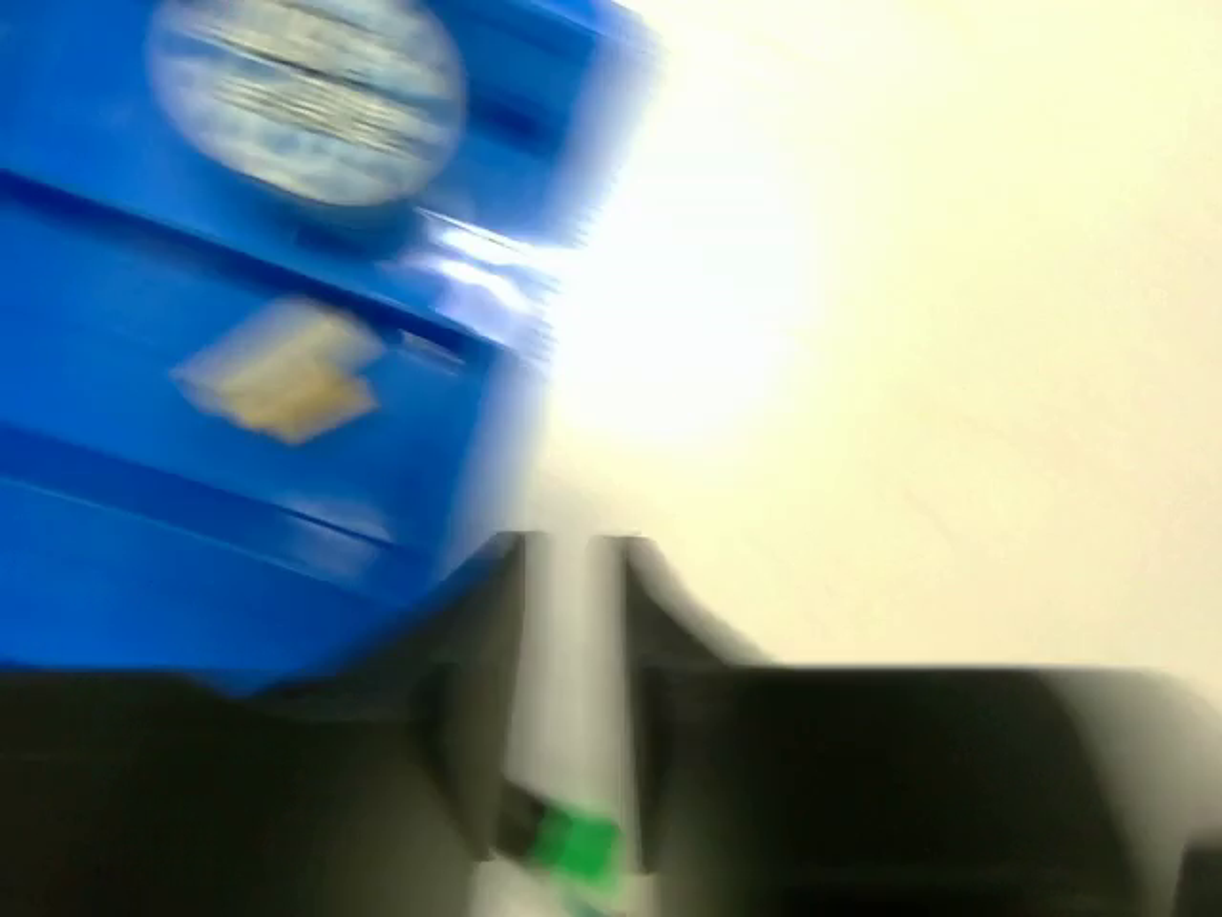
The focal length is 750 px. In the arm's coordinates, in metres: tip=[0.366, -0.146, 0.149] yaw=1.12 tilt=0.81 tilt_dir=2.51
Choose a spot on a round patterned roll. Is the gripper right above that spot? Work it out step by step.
Round patterned roll: pixel (308, 86)
Going straight down, the gripper lands at: (519, 474)
Offset right in the image ≈ -0.060 m
Offset up in the image ≈ 0.110 m
Image right, in the arm's axes = (cos(yaw), sin(yaw)) = (cos(1.12), sin(1.12)) = (0.436, 0.900)
Image up, in the arm's axes = (-sin(yaw), cos(yaw)) = (-0.900, 0.436)
Move = offset right · image right + offset up · image up = -0.060 · (0.436, 0.900) + 0.110 · (-0.900, 0.436) = (-0.125, -0.006) m
Goal = tip + move = (0.366, -0.146) + (-0.125, -0.006) = (0.241, -0.152) m
Distance to move = √((-0.125)² + (-0.006)²) = 0.125 m
Lined up (within 0.02 m)? 0.125 ≥ 0.02, so no
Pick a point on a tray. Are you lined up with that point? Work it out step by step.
Tray: pixel (174, 497)
Going straight down, the gripper lands at: (519, 474)
Offset right in the image ≈ -0.124 m
Offset up in the image ≈ -0.006 m
Image right, in the arm's axes = (cos(yaw), sin(yaw)) = (cos(1.12), sin(1.12)) = (0.436, 0.900)
Image up, in the arm's axes = (-sin(yaw), cos(yaw)) = (-0.900, 0.436)
Move = offset right · image right + offset up · image up = -0.124 · (0.436, 0.900) + (-0.006) · (-0.900, 0.436) = (-0.049, -0.114) m
Goal = tip + move = (0.366, -0.146) + (-0.049, -0.114) = (0.317, -0.260) m
Distance to move = √((-0.049)² + (-0.114)²) = 0.124 m
Lined up (within 0.02 m)? 0.124 ≥ 0.02, so no
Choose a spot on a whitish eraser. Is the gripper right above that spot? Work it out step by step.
Whitish eraser: pixel (289, 373)
Going straight down, the gripper lands at: (519, 474)
Offset right in the image ≈ -0.079 m
Offset up in the image ≈ 0.037 m
Image right, in the arm's axes = (cos(yaw), sin(yaw)) = (cos(1.12), sin(1.12)) = (0.436, 0.900)
Image up, in the arm's axes = (-sin(yaw), cos(yaw)) = (-0.900, 0.436)
Move = offset right · image right + offset up · image up = -0.079 · (0.436, 0.900) + 0.037 · (-0.900, 0.436) = (-0.068, -0.055) m
Goal = tip + move = (0.366, -0.146) + (-0.068, -0.055) = (0.298, -0.201) m
Distance to move = √((-0.068)² + (-0.055)²) = 0.087 m
Lined up (within 0.02 m)? 0.087 ≥ 0.02, so no
